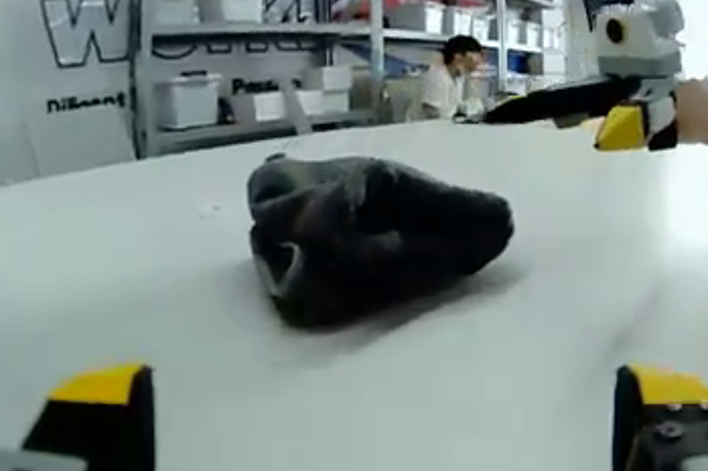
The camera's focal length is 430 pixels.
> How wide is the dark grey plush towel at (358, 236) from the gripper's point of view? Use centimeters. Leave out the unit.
10.3
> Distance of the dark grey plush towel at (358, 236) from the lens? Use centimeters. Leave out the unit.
26.8
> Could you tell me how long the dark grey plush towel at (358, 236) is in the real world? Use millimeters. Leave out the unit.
210
